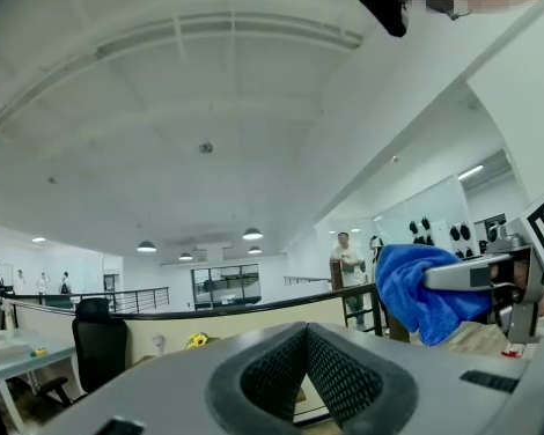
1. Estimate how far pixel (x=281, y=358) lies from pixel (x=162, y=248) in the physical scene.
roughly 7.49m
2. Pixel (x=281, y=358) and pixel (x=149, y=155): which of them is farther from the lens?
pixel (x=149, y=155)
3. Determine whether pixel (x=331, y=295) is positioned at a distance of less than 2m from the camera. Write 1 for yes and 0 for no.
1
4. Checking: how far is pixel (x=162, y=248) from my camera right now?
roughly 6.22m
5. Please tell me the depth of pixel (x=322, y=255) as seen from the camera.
roughly 3.76m
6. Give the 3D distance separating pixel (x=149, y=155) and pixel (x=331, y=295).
roughly 3.96m
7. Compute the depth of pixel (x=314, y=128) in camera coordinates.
roughly 2.87m
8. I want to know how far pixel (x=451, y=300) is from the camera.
roughly 0.11m
